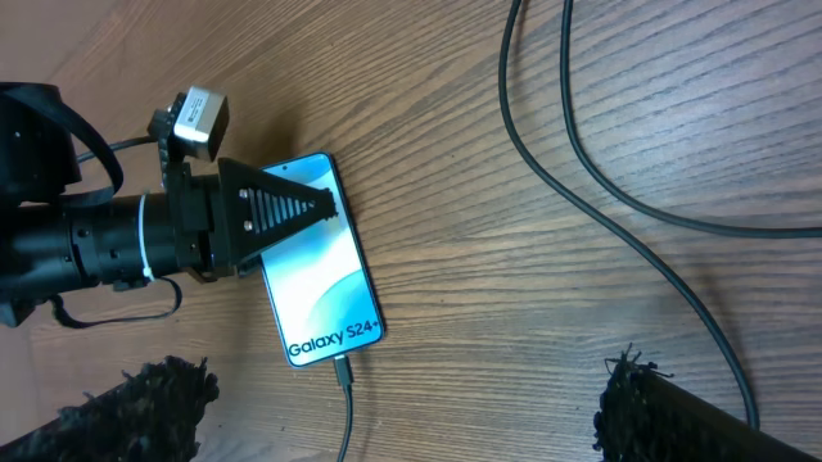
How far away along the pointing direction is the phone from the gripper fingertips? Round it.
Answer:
21 centimetres
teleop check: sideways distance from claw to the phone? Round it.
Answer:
7 centimetres to the left
